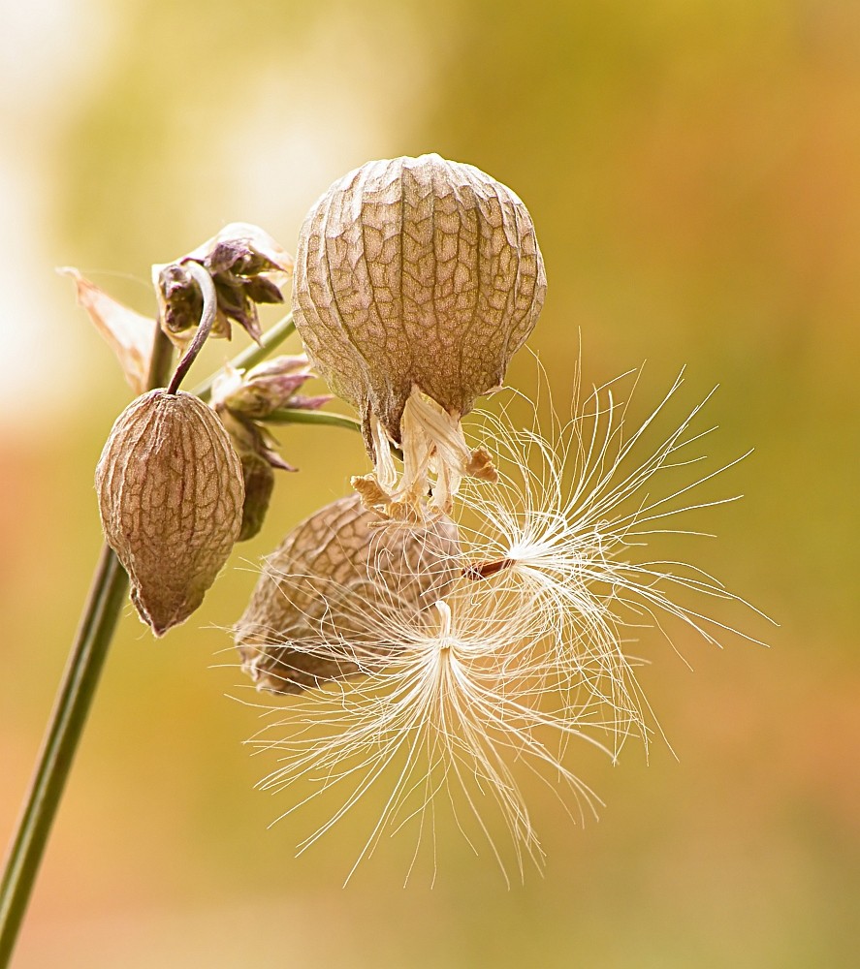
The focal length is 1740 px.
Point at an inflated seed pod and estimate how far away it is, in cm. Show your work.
Position in the image: (415, 299)
Edge pixels: (406, 491), (421, 157)
Span in the image = sqrt((421 - 406)^2 + (491 - 157)^2) = 334 px
True span ≈ 1.9 cm
Depth = focal length * true span / span in the image = 1740 * 1.9 / 334 = 9.9 cm
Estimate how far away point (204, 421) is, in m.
0.099
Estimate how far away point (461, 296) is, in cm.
9.6
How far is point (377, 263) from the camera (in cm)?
9.5
